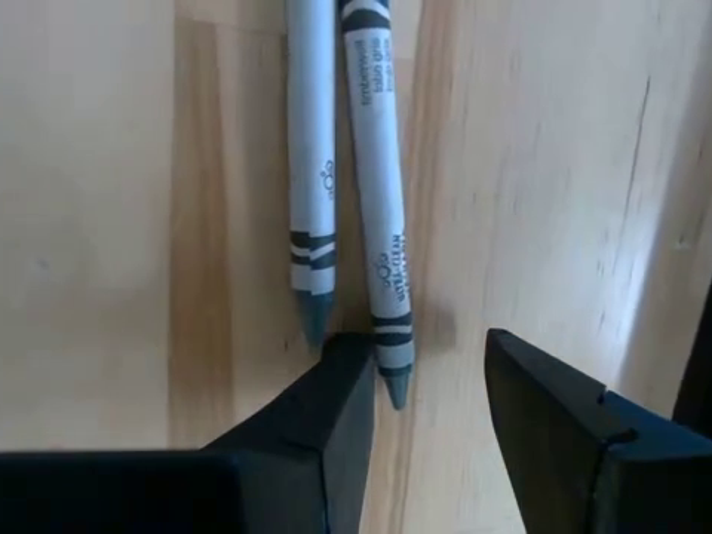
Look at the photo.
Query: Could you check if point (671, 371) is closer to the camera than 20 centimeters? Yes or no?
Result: Yes
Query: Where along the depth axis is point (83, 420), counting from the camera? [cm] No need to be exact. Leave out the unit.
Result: 9
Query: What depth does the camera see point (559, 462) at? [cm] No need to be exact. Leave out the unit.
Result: 7
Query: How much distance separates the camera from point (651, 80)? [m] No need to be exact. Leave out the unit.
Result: 0.11
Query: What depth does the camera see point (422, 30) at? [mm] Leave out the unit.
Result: 91
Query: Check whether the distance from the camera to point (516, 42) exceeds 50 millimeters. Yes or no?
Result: Yes
